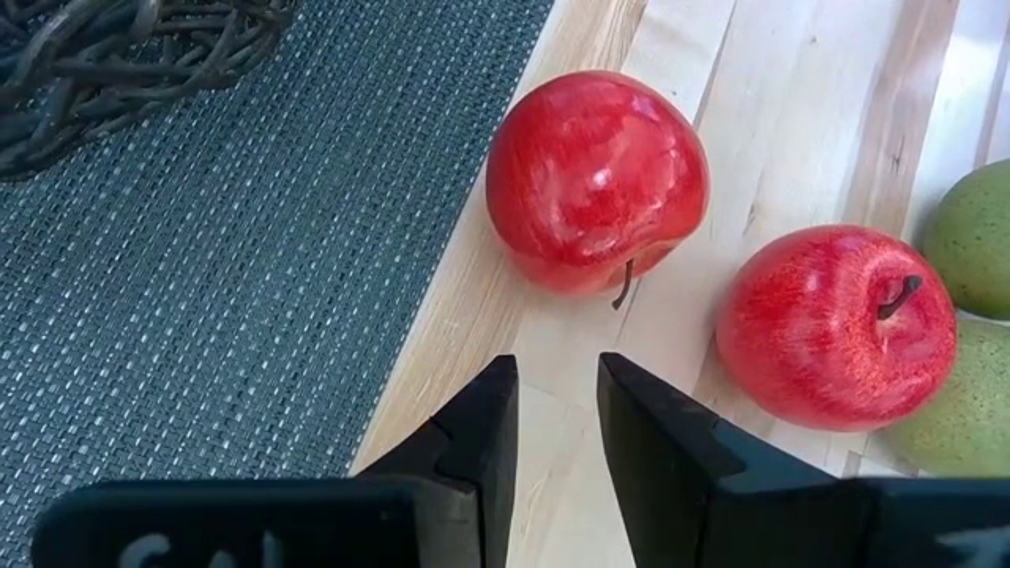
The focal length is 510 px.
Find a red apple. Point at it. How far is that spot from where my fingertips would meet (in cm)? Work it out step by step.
Where the fingertips would meet: at (557, 378), depth ≈ 11.0 cm
Red apple: at (837, 324), depth ≈ 17.8 cm
Ahead = object depth - fingertip depth = 17.8 - 11.0 = 6.8 cm
Right of the fingertips ≈ 10.5 cm
Down from the fingertips ≈ -0.7 cm
Distance = √(ahead² + right² + down²) = √(6.8² + 10.5² + (-0.7)²) = 12.5 cm
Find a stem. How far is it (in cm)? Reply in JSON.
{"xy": [912, 281], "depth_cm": 17.5}
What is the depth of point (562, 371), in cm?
22.3
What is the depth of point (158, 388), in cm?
18.7
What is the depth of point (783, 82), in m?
0.27
